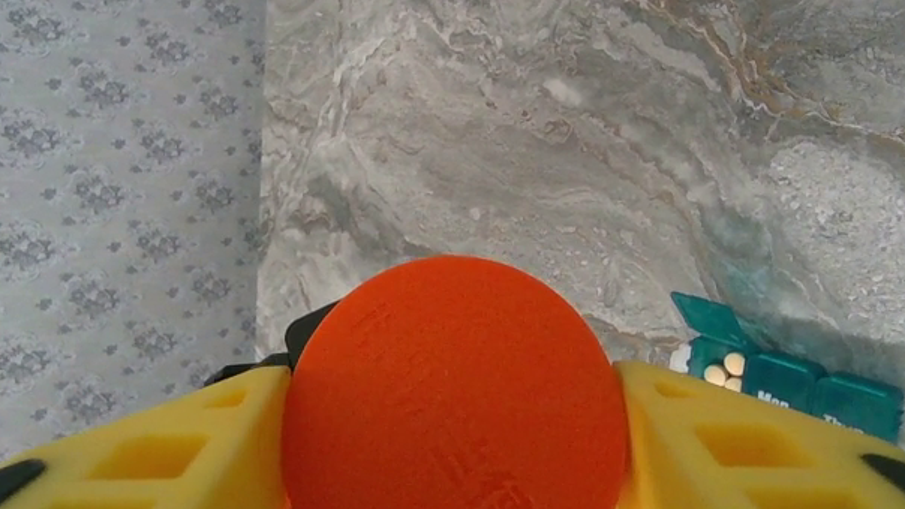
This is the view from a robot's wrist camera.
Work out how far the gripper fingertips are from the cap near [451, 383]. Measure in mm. 13 mm
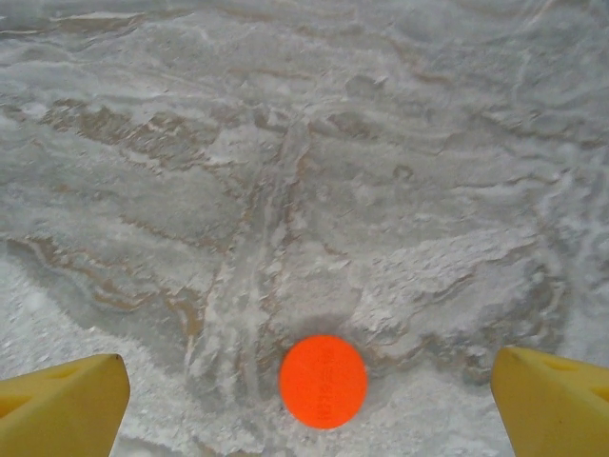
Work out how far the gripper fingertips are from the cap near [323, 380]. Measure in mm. 128 mm
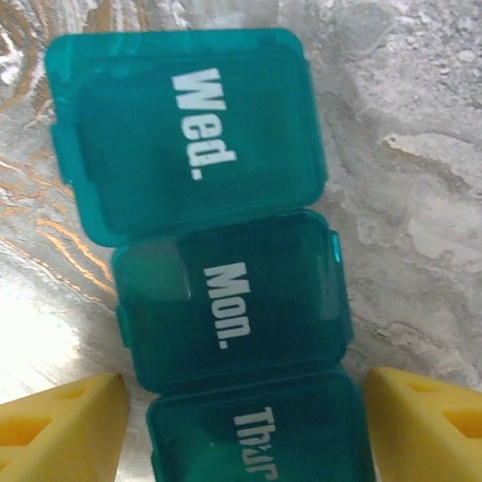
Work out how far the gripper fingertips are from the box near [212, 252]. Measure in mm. 44 mm
